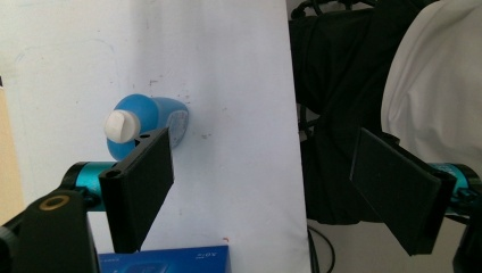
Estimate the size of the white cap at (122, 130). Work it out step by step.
Physical size ≈ 3.1 cm
Endpoints: (122, 110), (122, 142)
Size in pixels = 142 − 110 = 32 px
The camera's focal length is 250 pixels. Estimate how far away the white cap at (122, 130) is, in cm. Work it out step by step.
Distance = focal length × physical size ÷ size in pixels = 250 × 3.1 ÷ 32 = 24.2 cm
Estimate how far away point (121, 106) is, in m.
0.260
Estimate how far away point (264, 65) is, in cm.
42.0
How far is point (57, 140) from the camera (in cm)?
43.6
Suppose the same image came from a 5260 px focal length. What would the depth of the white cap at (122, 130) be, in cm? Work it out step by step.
Distance = focal length × physical size ÷ size in pixels = 5260 × 3.1 ÷ 32 = 509.6 cm
